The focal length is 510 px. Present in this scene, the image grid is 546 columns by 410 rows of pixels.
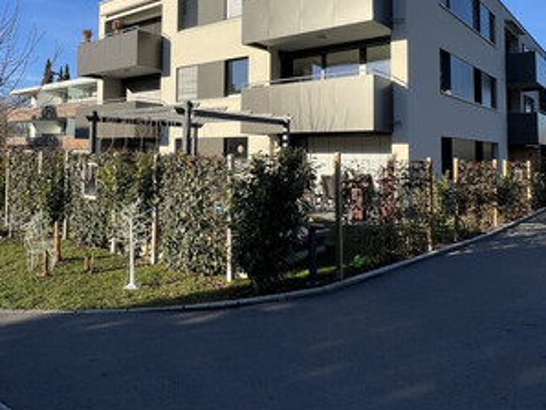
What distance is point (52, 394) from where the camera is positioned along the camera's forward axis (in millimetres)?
4380

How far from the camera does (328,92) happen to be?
16.1m

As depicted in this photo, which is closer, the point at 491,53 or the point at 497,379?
the point at 497,379

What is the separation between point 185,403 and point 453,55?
18.7m

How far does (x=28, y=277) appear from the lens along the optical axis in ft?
27.4

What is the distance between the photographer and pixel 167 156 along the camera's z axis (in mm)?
8893

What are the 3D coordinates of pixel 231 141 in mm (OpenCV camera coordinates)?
(-1717, -2694, 20613)

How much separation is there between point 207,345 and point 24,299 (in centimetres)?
314

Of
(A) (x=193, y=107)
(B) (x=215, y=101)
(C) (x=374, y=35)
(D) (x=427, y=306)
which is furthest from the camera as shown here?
(B) (x=215, y=101)

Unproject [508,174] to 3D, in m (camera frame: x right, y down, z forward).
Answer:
(7.33, -1.08, 16.42)

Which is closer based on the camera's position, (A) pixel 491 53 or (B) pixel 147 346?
(B) pixel 147 346

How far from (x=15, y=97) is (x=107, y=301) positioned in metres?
10.3

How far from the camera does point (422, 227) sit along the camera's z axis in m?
11.4

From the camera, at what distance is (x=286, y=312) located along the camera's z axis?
6912 millimetres

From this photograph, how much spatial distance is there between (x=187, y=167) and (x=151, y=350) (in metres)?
3.64

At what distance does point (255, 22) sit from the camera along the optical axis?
1756 centimetres

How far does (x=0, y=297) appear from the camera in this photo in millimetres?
7219

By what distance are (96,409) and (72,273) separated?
16.1 ft

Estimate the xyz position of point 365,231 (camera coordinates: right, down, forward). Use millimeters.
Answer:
(1983, 484, 11421)

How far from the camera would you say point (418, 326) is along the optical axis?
6.39 meters

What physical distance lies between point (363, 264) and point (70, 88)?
147ft

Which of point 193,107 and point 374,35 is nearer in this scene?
point 193,107

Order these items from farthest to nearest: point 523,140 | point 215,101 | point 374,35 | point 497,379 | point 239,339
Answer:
point 523,140 > point 215,101 > point 374,35 > point 239,339 > point 497,379
